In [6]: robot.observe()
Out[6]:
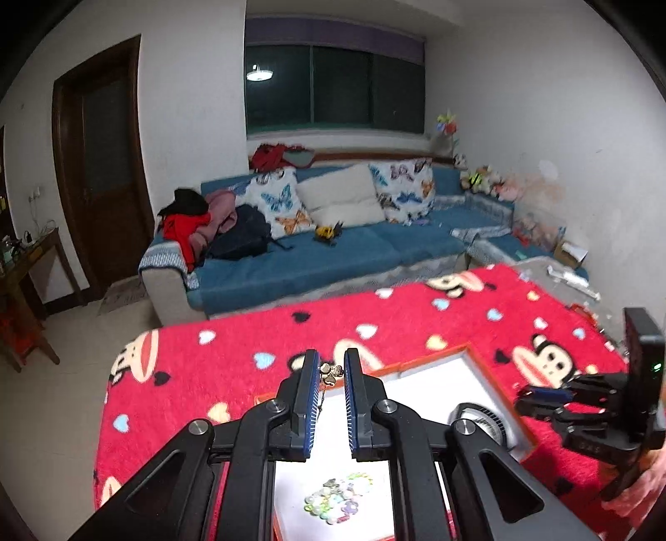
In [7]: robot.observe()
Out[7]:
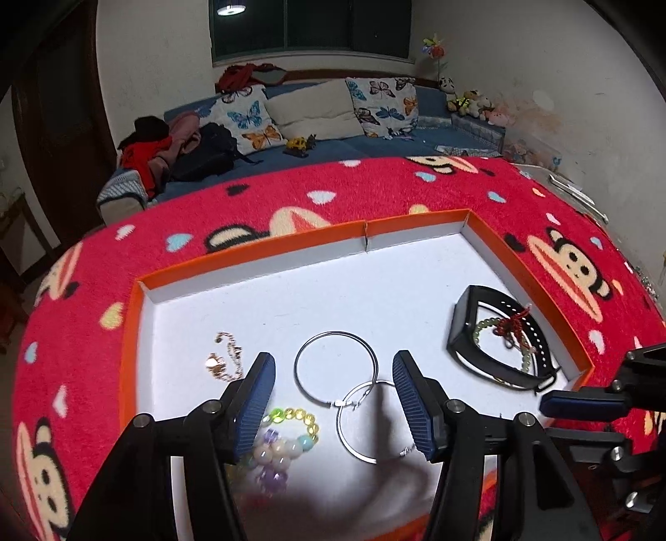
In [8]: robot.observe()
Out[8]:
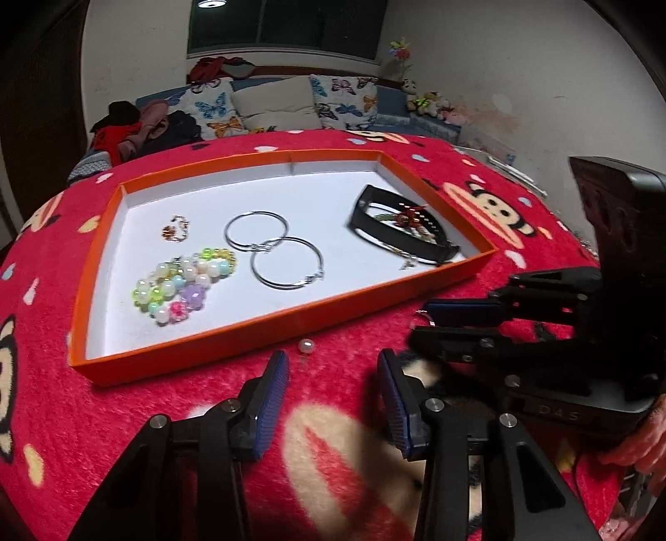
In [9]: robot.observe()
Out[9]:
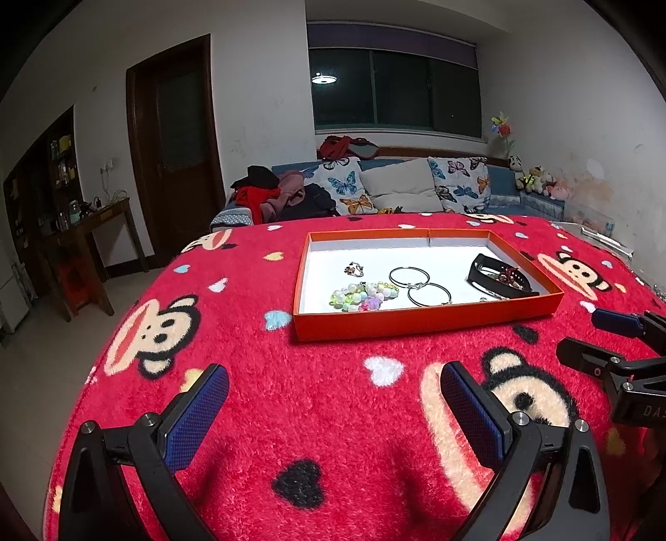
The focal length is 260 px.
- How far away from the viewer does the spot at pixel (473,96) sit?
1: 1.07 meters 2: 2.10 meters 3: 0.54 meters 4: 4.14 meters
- 2
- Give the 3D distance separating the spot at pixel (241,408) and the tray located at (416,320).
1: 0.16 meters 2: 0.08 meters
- 1
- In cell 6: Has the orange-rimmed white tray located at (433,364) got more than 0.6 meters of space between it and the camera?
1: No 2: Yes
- 1
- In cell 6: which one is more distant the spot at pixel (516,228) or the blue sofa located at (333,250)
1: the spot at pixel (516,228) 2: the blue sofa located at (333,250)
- 1
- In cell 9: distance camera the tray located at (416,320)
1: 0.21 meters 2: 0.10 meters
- 1
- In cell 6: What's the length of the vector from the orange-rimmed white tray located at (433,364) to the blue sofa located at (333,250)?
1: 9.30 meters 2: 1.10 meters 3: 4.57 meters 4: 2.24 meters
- 2
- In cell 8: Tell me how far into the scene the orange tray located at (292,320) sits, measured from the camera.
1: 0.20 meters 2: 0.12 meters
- 2
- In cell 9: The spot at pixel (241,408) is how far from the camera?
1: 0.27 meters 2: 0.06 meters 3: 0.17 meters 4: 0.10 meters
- 3
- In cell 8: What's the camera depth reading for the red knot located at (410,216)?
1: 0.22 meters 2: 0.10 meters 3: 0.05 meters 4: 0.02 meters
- 1
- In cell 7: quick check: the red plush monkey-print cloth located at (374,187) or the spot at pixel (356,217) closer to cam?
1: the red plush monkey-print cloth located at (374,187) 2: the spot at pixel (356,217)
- 2
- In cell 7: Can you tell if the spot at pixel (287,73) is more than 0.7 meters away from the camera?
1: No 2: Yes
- 2
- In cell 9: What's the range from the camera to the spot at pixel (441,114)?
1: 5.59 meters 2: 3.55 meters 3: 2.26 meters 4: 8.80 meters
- 3
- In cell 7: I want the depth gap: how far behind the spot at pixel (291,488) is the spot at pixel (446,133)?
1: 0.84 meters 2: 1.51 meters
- 2
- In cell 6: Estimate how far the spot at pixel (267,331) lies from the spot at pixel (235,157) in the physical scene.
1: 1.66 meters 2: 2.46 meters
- 1
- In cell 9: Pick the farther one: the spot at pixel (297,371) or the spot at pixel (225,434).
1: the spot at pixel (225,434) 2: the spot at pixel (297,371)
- 2
